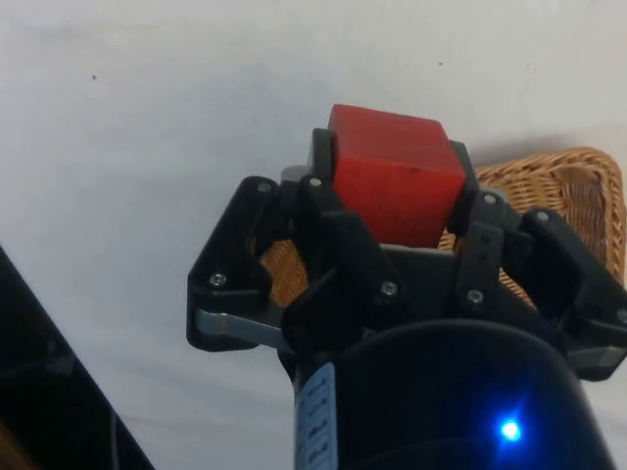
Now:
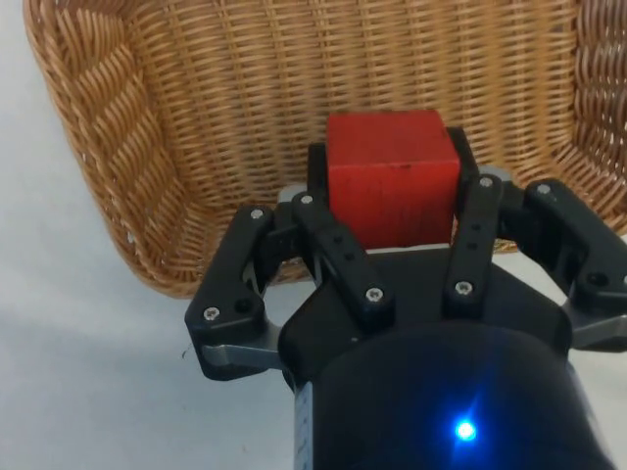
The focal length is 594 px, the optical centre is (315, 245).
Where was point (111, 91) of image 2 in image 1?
[285, 263]
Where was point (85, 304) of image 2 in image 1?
[245, 371]
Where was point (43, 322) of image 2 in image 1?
[216, 382]
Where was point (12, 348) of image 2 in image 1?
[193, 398]
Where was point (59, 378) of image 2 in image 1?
[221, 417]
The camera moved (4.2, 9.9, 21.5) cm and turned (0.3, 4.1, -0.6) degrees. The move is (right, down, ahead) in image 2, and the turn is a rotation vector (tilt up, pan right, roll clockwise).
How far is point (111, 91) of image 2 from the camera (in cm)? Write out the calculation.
Match in image 1: (285, 263)
Lens distortion: small
Corrected for the turn = (285, 263) rotated by (-0.3, -4.1, 0.6) degrees = (242, 266)
Disparity in y = 266 - 91 = 175 px
Pixels from centre = 266 - 245 = 21 px
Depth = (focal length · move down - pixels from centre · move ahead) / disparity = (594 · 9.9 - 21 · 21.5) / 175 = (5880.6 - 451.5) / 175 = 5429.1 / 175 = 31.0 cm
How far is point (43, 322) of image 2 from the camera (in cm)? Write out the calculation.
Match in image 1: (216, 382)
Lens distortion: small
Corrected for the turn = (216, 382) rotated by (-0.3, -4.1, 0.6) degrees = (170, 386)
Disparity in x = 170 - 43 = 127 px
Pixels from centre = 170 - 315 = -145 px
Depth = (focal length · move right - pixels from centre · move ahead) / disparity = (594 · 4.2 - (-145) · 21.5) / 127 = (2494.8 - (-3117.5)) / 127 = 5612.3 / 127 = 44.2 cm
